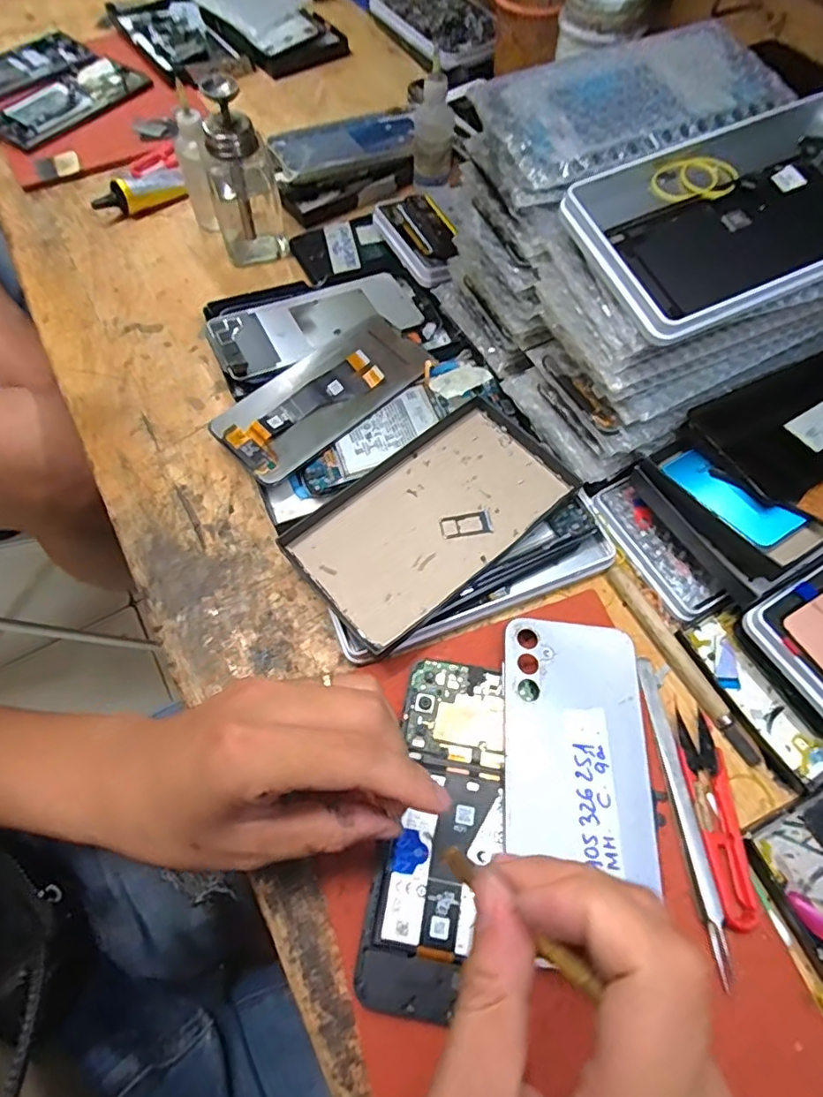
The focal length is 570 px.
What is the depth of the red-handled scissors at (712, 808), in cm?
29.3
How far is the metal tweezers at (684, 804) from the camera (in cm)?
29.8
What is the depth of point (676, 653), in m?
0.331
